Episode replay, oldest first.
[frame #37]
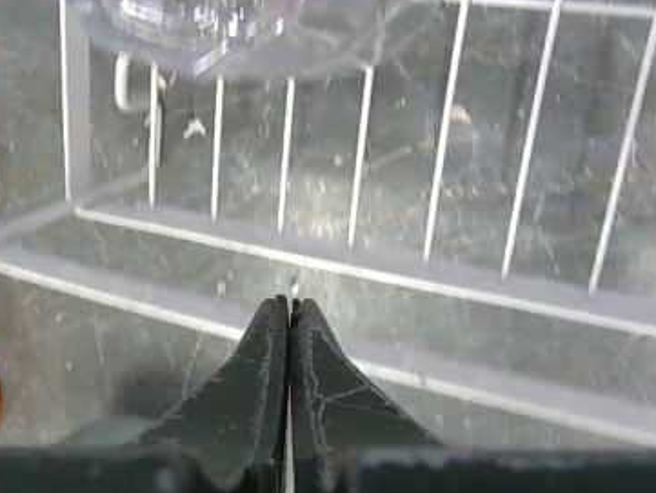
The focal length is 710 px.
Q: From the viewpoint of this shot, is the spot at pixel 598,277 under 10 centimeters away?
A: nope
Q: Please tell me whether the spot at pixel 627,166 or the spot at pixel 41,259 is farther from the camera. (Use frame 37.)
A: spot at pixel 627,166
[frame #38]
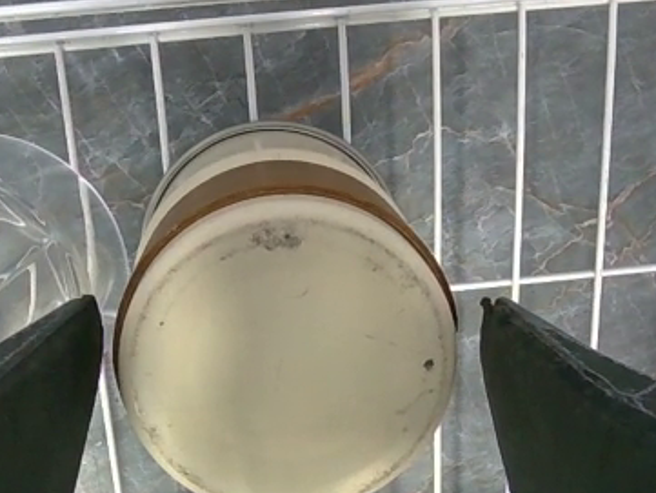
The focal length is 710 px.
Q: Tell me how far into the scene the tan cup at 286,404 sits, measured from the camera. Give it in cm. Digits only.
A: 13.4
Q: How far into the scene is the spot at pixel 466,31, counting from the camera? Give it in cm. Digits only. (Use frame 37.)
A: 25.4
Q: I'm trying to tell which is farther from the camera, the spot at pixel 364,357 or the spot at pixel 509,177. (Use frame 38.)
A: spot at pixel 509,177
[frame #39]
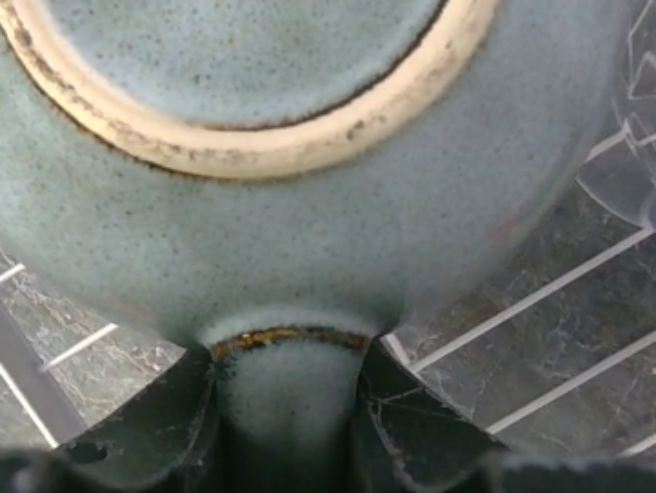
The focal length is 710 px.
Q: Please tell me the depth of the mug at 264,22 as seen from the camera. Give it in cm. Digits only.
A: 6.8
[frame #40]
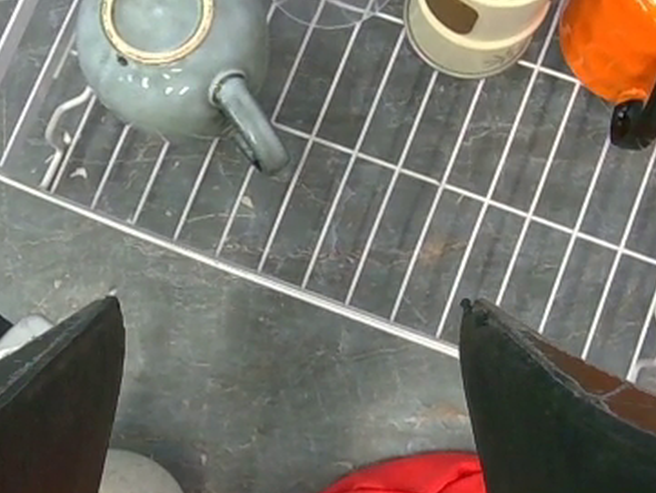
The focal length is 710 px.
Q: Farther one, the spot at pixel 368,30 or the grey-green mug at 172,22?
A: spot at pixel 368,30
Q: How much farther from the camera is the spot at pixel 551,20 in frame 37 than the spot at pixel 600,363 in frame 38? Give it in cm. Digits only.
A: 13.0
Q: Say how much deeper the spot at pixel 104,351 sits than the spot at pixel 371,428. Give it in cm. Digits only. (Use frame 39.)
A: 15.0
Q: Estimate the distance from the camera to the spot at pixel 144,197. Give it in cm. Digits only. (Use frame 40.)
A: 45.2
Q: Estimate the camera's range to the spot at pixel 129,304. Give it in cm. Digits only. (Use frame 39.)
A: 8.3
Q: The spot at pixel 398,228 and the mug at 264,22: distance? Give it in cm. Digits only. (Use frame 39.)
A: 2.5
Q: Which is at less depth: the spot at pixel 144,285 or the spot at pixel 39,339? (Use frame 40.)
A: spot at pixel 39,339
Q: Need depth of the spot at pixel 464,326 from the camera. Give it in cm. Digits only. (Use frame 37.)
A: 29.1
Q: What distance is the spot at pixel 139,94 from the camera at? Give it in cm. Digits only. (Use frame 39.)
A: 6.8
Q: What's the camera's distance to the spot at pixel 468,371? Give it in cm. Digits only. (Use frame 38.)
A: 28.3
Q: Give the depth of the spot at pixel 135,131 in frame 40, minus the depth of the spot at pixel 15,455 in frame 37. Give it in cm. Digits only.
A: 42.5
